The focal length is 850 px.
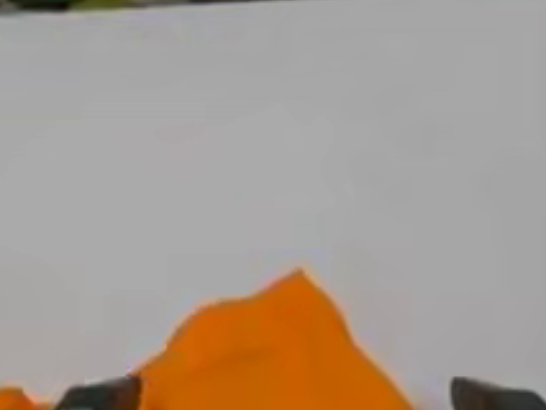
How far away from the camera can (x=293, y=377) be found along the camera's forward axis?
0.780 feet

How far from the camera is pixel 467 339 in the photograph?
0.246 metres

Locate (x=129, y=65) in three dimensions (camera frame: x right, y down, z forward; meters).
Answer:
(-0.065, -0.063, 0.380)

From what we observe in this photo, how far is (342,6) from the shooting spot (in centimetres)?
39.2

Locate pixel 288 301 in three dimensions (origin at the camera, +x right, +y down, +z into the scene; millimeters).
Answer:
(5, 29, 257)

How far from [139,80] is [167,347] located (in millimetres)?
155

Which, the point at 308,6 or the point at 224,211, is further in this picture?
the point at 308,6

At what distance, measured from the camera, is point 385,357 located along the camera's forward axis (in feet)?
0.805

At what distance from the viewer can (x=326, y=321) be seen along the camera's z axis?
0.818 feet

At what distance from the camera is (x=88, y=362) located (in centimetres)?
25.8

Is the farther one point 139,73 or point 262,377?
point 139,73

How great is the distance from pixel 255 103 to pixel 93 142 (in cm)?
6.7

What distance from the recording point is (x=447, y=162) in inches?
11.92

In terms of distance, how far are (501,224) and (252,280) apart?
83mm

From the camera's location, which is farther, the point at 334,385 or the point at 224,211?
the point at 224,211

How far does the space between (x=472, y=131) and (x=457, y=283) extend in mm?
75

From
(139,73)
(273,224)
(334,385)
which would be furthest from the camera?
(139,73)

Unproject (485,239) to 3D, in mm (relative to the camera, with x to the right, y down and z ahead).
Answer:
(68, 11, 273)

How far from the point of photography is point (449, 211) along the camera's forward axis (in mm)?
285

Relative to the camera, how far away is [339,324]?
0.249 m

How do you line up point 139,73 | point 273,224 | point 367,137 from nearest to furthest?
point 273,224
point 367,137
point 139,73

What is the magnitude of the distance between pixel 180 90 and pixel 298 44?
5.7cm

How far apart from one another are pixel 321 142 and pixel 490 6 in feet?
0.374
